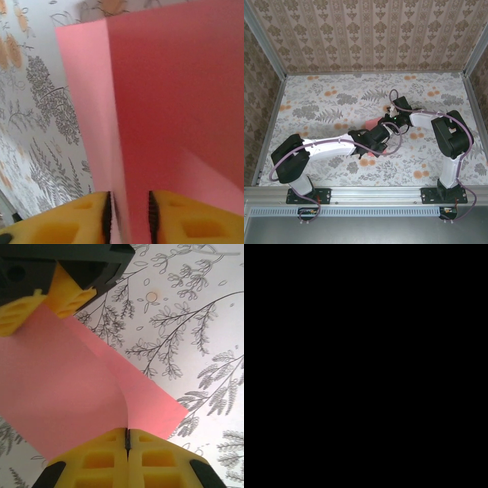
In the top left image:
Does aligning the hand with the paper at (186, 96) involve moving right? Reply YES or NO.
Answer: YES
